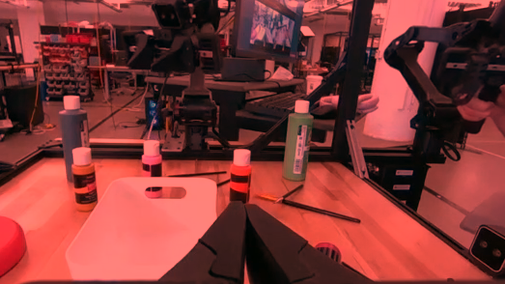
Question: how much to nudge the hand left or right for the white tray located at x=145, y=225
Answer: Left by 0.105 m.

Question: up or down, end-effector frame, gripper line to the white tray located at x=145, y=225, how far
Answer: Down by 0.168 m.

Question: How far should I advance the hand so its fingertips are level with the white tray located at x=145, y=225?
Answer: 0.267 m.

